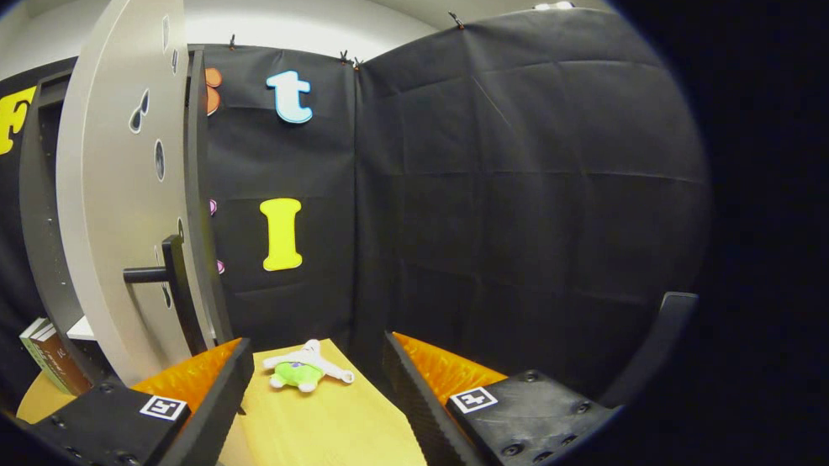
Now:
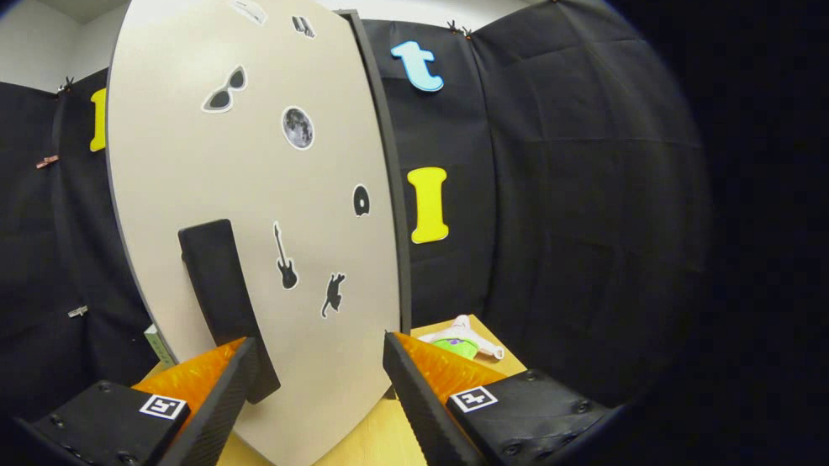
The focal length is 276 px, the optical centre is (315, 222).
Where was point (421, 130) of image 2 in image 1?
[281, 162]
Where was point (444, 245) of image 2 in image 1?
[297, 272]
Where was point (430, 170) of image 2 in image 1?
[283, 201]
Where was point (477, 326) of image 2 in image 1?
[329, 350]
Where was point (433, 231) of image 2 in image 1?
[285, 260]
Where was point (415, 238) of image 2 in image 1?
[267, 266]
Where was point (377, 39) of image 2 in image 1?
[256, 68]
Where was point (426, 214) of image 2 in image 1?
[278, 243]
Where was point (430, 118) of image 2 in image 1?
[293, 149]
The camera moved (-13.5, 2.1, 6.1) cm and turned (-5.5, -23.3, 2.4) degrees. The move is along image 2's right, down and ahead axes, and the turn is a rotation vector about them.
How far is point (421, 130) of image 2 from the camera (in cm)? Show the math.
Match in image 1: (281, 162)
Lens distortion: too large to triangulate
Estimated depth ≈ 97.4 cm
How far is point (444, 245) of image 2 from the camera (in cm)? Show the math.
Match in image 1: (297, 272)
Lens distortion: too large to triangulate
Estimated depth ≈ 106.2 cm
